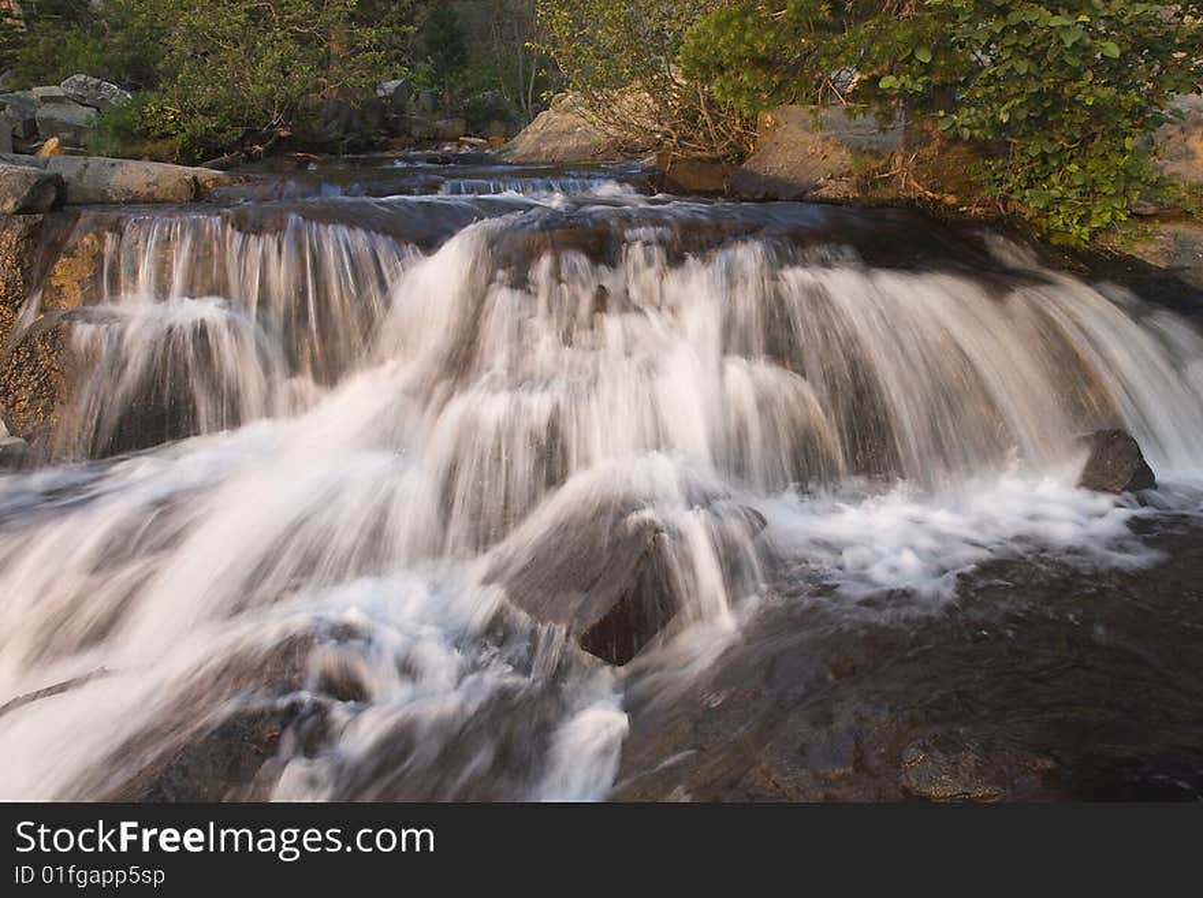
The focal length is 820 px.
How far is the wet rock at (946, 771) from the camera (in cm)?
262.5
